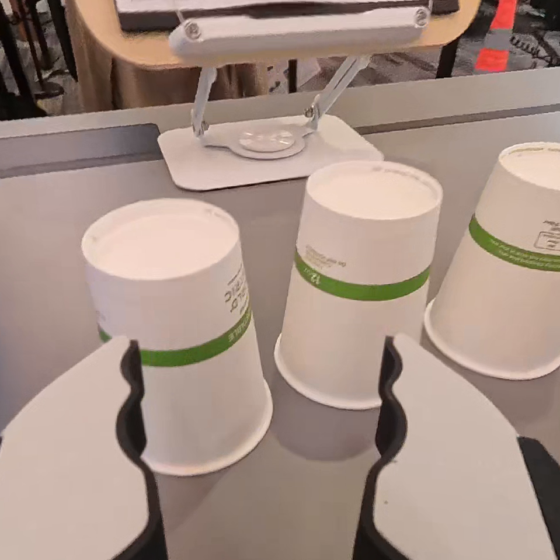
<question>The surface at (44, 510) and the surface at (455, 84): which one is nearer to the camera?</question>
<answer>The surface at (44, 510).</answer>
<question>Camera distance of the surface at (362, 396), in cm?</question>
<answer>25.5 centimeters.</answer>
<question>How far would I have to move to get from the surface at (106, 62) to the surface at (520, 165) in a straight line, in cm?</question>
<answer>152.4 centimeters.</answer>
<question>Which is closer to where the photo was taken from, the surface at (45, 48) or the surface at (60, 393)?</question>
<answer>The surface at (60, 393).</answer>
